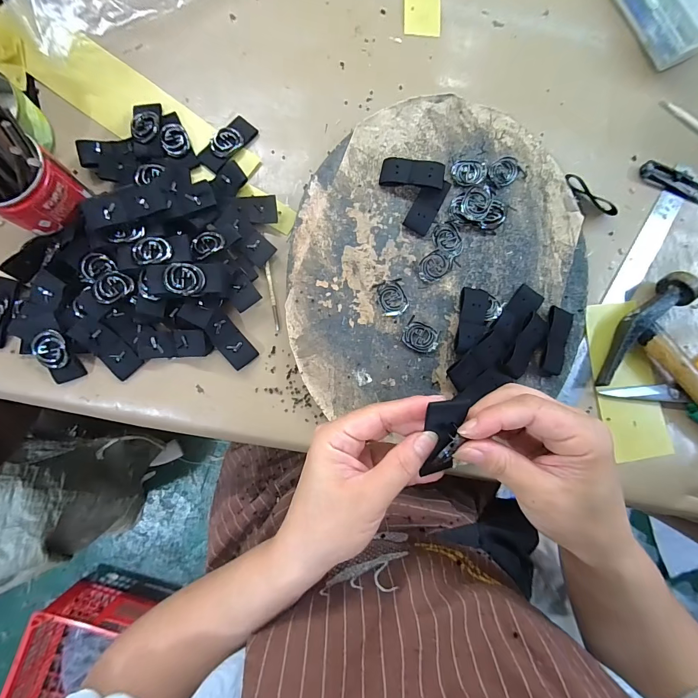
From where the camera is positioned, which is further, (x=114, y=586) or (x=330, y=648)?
(x=114, y=586)

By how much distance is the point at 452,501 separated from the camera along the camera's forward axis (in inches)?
14.79

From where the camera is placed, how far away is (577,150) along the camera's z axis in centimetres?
38.8

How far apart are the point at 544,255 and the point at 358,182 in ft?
0.652

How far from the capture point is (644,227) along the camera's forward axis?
0.382m

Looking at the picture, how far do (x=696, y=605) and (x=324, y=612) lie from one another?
1.532m

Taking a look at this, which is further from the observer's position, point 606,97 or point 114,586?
point 114,586

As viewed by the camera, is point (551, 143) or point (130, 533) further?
point (130, 533)

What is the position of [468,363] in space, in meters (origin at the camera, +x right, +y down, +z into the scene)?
(0.108, 0.013, 0.315)

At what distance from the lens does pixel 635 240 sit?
379 millimetres

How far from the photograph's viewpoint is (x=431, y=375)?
324 millimetres

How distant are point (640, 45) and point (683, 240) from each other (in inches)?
9.23

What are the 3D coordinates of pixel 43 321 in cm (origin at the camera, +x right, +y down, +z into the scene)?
(-26.2, -2.3, 29.9)

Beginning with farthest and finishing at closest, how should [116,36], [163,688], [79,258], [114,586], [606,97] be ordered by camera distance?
[114,586] → [606,97] → [116,36] → [79,258] → [163,688]

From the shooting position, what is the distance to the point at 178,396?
0.316m

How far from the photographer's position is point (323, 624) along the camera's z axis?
22.0 centimetres

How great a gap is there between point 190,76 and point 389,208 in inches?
9.85

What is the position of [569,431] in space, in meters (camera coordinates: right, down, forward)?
(0.121, 0.045, 0.191)

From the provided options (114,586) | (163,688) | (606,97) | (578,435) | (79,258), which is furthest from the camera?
(114,586)

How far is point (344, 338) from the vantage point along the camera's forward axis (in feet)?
1.057

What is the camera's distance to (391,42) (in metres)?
0.382

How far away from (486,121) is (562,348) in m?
0.245

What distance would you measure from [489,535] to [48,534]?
2.386 feet
